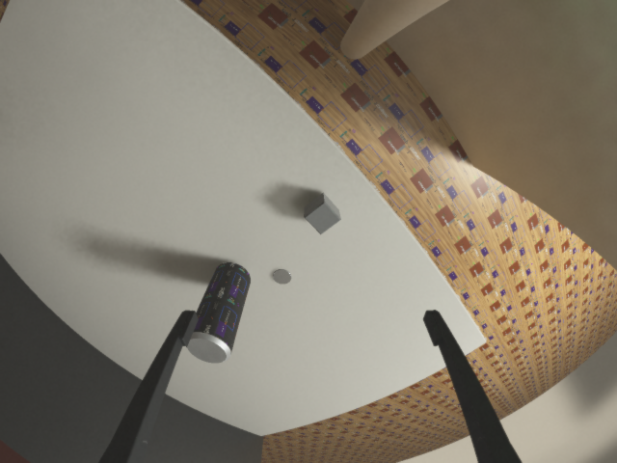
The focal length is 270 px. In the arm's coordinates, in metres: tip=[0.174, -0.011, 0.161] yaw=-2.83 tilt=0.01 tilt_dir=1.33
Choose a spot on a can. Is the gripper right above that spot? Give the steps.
Can: at (220, 313)
Spot straight below the gripper: (311, 162)
Error right in the picture ~ -0.098 m
Error up in the picture ~ -0.135 m
Picture right, in the arm's axes = (cos(yaw), sin(yaw)) = (cos(-2.83), sin(-2.83)) = (-0.952, -0.307)
Picture up, in the arm's axes = (-sin(yaw), cos(yaw)) = (0.307, -0.952)
Move = error right * picture right + error up * picture up = -0.098 * (-0.952, -0.307) + (-0.135) * (0.307, -0.952) = (0.052, 0.159) m
Goal = tip + move = (0.174, -0.011) + (0.052, 0.159) = (0.226, 0.148) m
Length of the move = sqrt(0.052**2 + 0.159**2) = 0.167 m
Lined up (within 0.02 m)? 0.167 >= 0.02, so no
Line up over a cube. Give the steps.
Cube: at (322, 213)
Spot straight below the gripper: (311, 162)
Error right in the picture ~ 0.012 m
Error up in the picture ~ -0.049 m
Picture right, in the arm's axes = (cos(yaw), sin(yaw)) = (cos(-2.83), sin(-2.83)) = (-0.952, -0.307)
Picture up, in the arm's axes = (-sin(yaw), cos(yaw)) = (0.307, -0.952)
Move = error right * picture right + error up * picture up = 0.012 * (-0.952, -0.307) + (-0.049) * (0.307, -0.952) = (-0.026, 0.043) m
Goal = tip + move = (0.174, -0.011) + (-0.026, 0.043) = (0.148, 0.032) m
Length of the move = sqrt((-0.026)**2 + 0.043**2) = 0.050 m
Lined up before the move (within 0.02 m)? 0.050 >= 0.02, so no
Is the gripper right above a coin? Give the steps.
Coin: at (281, 276)
Spot straight below the gripper: (311, 162)
Error right in the picture ~ -0.041 m
Error up in the picture ~ -0.156 m
Picture right, in the arm's axes = (cos(yaw), sin(yaw)) = (cos(-2.83), sin(-2.83)) = (-0.952, -0.307)
Picture up, in the arm's axes = (-sin(yaw), cos(yaw)) = (0.307, -0.952)
Move = error right * picture right + error up * picture up = -0.041 * (-0.952, -0.307) + (-0.156) * (0.307, -0.952) = (-0.009, 0.161) m
Goal = tip + move = (0.174, -0.011) + (-0.009, 0.161) = (0.165, 0.150) m
Length of the move = sqrt((-0.009)**2 + 0.161**2) = 0.161 m
Lined up (within 0.02 m)? 0.161 >= 0.02, so no
